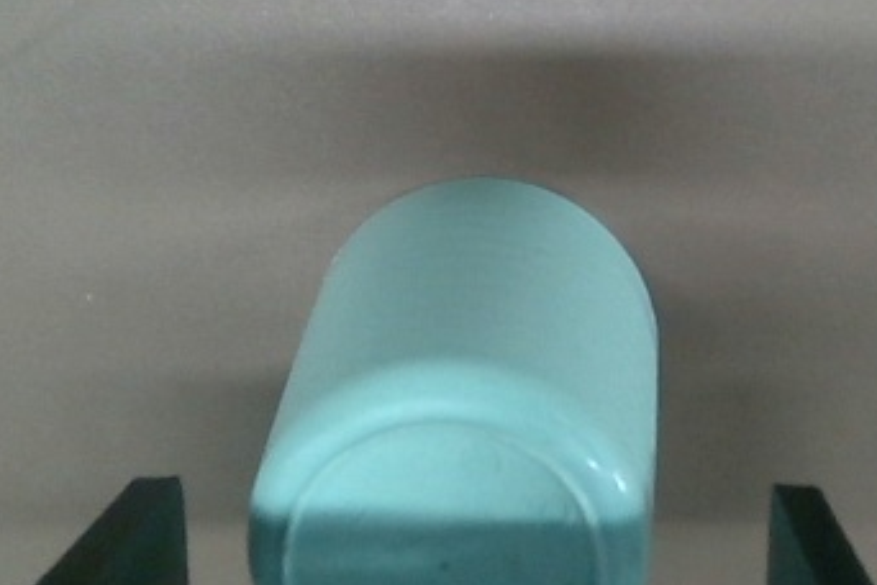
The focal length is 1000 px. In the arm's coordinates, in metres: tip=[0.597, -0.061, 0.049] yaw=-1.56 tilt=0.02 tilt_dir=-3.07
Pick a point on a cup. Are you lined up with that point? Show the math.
Cup: pixel (465, 527)
Going straight down, the gripper lands at: (487, 509)
Gap right in the image ~ -0.002 m
Gap up in the image ~ 0.011 m
Image right, in the arm's axes = (cos(yaw), sin(yaw)) = (cos(-1.56), sin(-1.56)) = (0.011, -1.000)
Image up, in the arm's axes = (-sin(yaw), cos(yaw)) = (1.000, 0.011)
Move = gap right * image right + gap up * image up = -0.002 * (0.011, -1.000) + 0.011 * (1.000, 0.011) = (0.011, 0.002) m
Goal = tip + move = (0.597, -0.061) + (0.011, 0.002) = (0.608, -0.059) m
Length of the move = sqrt(0.011**2 + 0.002**2) = 0.011 m
Lined up (within 0.02 m)? 0.011 < 0.02, so yes
